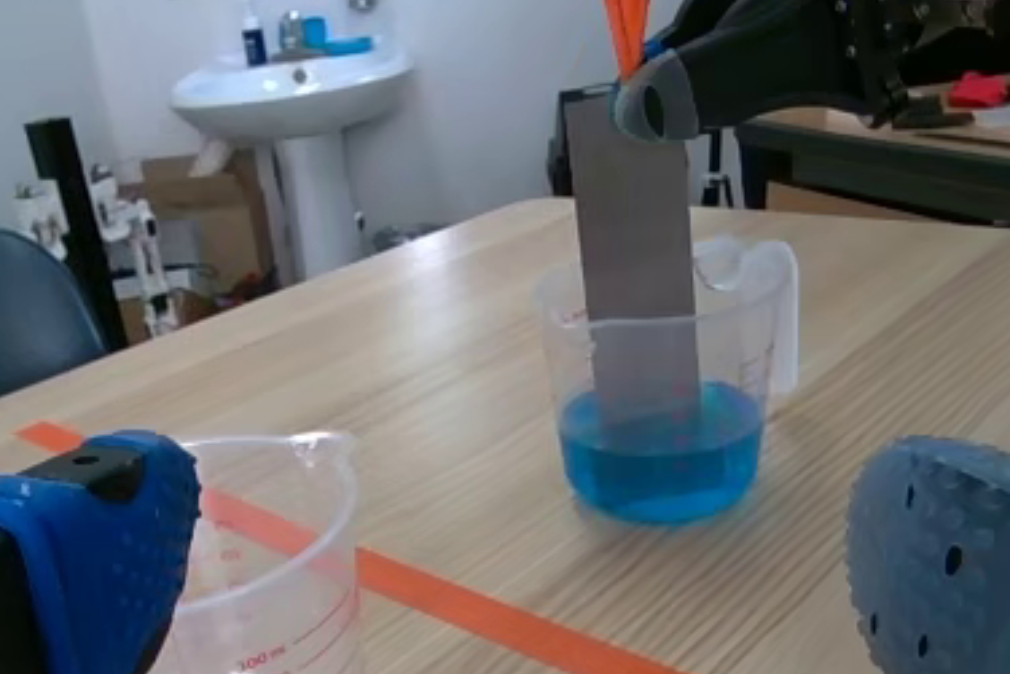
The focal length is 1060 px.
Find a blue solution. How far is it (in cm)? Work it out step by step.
Location: (672, 465)
Opposite edges: (564, 463), (760, 446)
Span in the image = sqrt((760 - 564)^2 + (463 - 446)^2) = 197 px
Real span ≈ 7.3 cm
Distance = focal length * real span / span in the image = 1060 * 7.3 / 197 = 39.3 cm
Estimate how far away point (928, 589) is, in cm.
10.6
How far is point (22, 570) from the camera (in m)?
0.096
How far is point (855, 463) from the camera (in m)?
0.431
